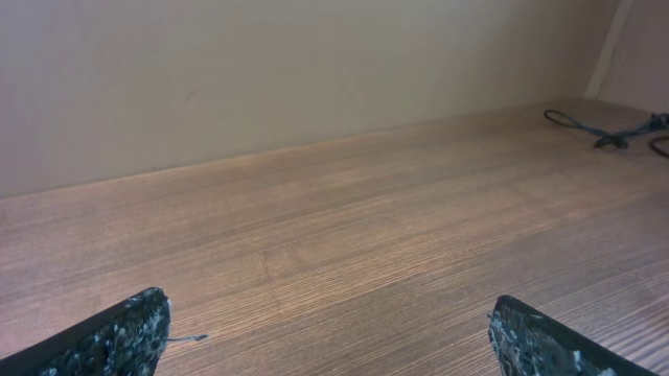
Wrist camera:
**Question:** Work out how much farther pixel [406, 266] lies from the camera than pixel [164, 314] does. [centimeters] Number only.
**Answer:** 26.9

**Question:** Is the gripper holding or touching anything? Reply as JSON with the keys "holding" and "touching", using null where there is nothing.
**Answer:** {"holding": null, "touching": null}

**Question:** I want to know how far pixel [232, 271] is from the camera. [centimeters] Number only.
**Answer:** 36.3

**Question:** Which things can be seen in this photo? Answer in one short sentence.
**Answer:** Two dark speckled gripper fingers, a brown wood-grain surface, a pale wall and a dark knotted cord are in view.

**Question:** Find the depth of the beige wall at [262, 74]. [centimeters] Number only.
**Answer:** 57.4

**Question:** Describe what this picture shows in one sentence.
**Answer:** A gripper's two open fingers reach over a mostly bare brown wood-grain surface in front of a plain pale wall, with a dark looped cord lying at the upper right.

